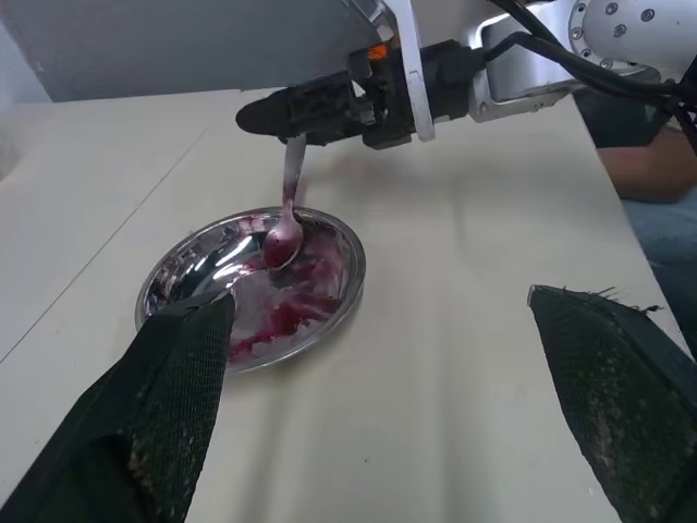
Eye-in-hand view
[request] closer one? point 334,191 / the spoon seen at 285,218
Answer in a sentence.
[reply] That would be the spoon seen at 285,218.
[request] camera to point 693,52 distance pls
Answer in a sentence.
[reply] I'd estimate 20.4 cm.
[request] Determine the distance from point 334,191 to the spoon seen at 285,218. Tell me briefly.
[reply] approx 7.0 cm
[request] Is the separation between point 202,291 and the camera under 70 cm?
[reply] yes
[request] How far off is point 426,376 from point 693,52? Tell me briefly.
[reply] About 20.4 cm.
